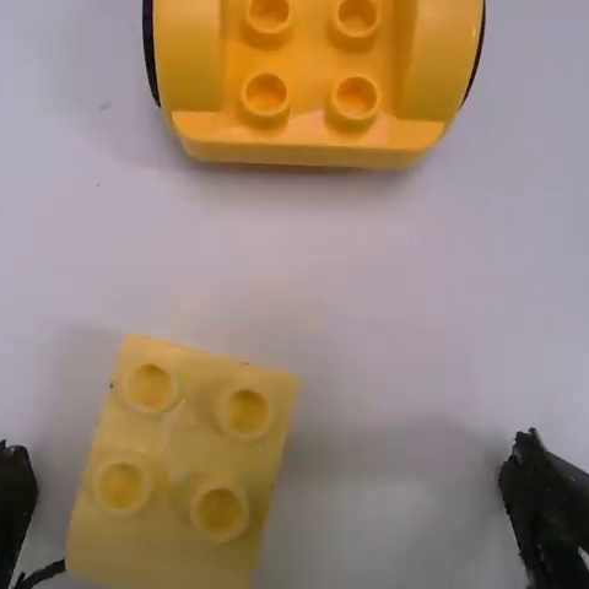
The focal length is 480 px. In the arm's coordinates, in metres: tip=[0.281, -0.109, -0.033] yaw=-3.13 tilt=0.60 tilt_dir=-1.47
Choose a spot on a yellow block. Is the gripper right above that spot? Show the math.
Yellow block: pixel (189, 468)
Spot straight below the gripper: (262, 473)
Gap right in the picture ≈ -0.011 m
Gap up in the picture ≈ 0.004 m
Picture right, in the arm's axes = (cos(yaw), sin(yaw)) = (cos(-3.13), sin(-3.13)) = (-1.000, -0.012)
Picture up, in the arm's axes = (-sin(yaw), cos(yaw)) = (0.012, -1.000)
Move = gap right × picture right + gap up × picture up = -0.011 × (-1.000, -0.012) + 0.004 × (0.012, -1.000) = (0.011, -0.004) m
Goal = tip + move = (0.281, -0.109) + (0.011, -0.004) = (0.292, -0.113) m
Length of the move = √(0.011² + (-0.004)²) = 0.012 m
Lined up (within 0.02 m)? 0.012 < 0.02, so yes
